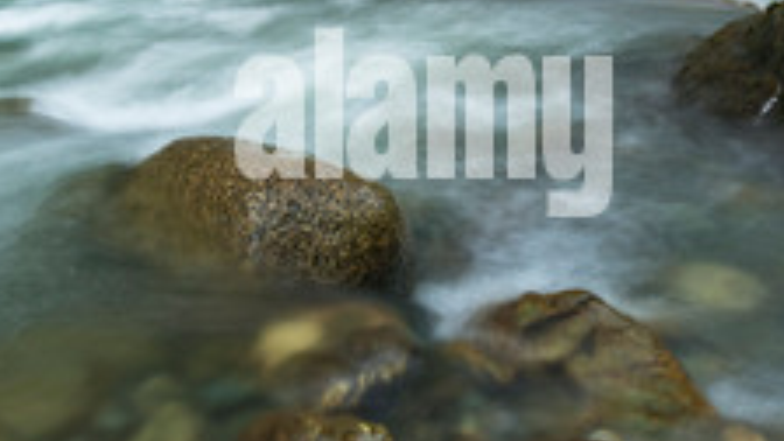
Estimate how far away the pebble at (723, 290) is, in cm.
292.0
